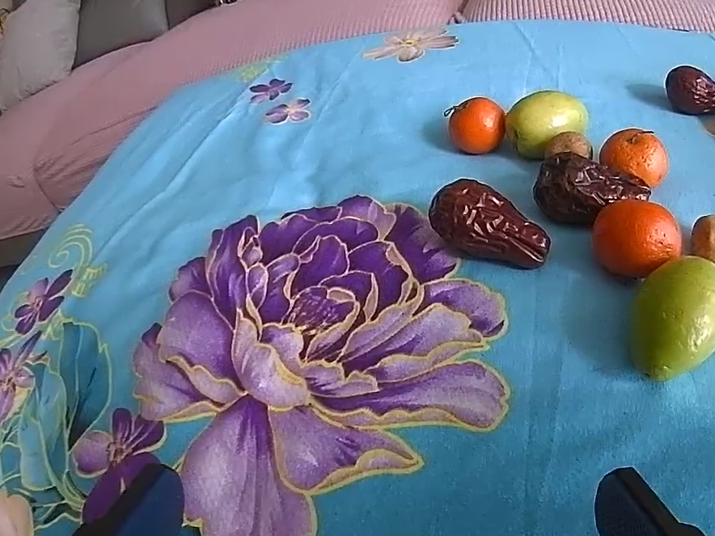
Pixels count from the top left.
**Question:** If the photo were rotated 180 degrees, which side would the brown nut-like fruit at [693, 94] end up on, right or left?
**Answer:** left

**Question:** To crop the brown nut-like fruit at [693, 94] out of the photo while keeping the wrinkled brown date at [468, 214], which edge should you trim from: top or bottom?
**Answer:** top

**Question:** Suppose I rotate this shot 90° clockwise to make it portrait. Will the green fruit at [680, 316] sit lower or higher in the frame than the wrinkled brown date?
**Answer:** lower

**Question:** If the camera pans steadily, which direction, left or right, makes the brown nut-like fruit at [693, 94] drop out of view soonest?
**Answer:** left

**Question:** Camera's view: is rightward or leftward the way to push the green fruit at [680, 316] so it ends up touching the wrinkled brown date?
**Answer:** leftward

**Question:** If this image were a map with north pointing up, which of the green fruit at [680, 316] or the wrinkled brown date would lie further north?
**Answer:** the wrinkled brown date

